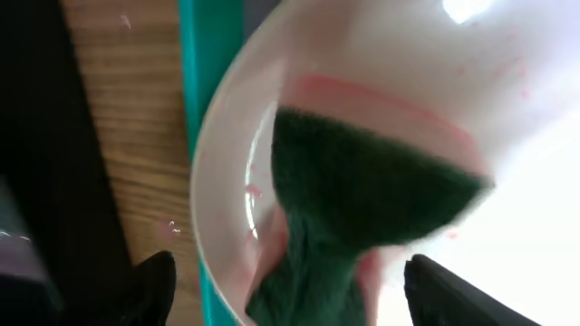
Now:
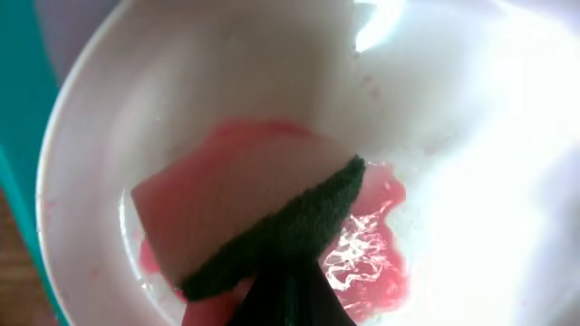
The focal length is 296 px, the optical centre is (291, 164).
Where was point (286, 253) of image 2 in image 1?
moved
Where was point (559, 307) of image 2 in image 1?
out of view
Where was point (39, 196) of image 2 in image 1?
[215, 109]
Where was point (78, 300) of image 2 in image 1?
[219, 212]
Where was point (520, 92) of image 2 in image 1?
out of view
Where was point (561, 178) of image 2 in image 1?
out of view
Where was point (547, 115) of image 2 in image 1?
out of view
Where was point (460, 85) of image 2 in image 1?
out of view
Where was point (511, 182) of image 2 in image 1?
out of view
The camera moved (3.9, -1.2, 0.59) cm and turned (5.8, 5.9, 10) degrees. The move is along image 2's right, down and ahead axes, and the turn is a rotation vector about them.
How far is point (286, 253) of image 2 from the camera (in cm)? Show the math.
In image 1: it moved, so can't triangulate
Depth by eye ≈ 9.2 cm
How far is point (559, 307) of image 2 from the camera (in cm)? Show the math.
In image 1: out of view, so can't triangulate
Depth by eye ≈ 10.3 cm
